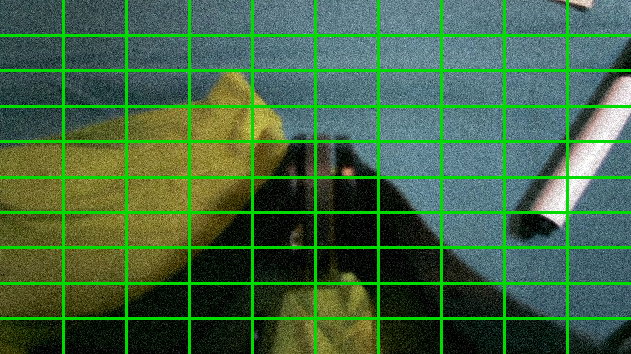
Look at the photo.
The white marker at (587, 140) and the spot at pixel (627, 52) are 0.070 m apart.
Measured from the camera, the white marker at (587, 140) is 0.171 m away.
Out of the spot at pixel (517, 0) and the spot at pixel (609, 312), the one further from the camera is the spot at pixel (517, 0).
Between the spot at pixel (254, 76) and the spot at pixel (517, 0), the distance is 0.178 m.
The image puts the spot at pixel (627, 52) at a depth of 0.185 m.
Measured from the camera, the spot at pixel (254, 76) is 0.207 m away.
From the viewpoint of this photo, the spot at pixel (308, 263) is 0.098 m away.
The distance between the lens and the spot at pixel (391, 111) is 0.196 m.
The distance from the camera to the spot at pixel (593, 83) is 0.185 m.
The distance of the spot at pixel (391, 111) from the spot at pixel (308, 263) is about 0.129 m.
